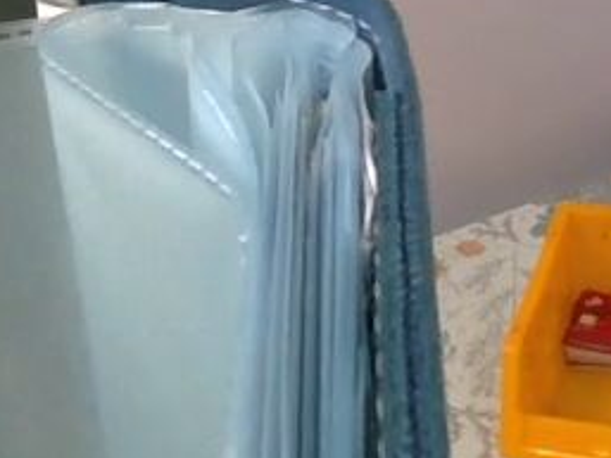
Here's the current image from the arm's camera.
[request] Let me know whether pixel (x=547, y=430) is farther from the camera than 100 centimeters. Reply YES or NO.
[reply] NO.
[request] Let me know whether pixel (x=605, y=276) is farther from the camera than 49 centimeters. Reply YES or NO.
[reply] YES.
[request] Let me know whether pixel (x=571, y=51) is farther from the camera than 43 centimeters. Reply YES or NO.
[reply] YES.
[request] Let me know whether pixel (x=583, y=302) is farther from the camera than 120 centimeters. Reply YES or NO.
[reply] NO.
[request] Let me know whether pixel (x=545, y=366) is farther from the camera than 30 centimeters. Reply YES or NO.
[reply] YES.
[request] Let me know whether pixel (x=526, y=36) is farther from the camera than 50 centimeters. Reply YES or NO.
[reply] YES.
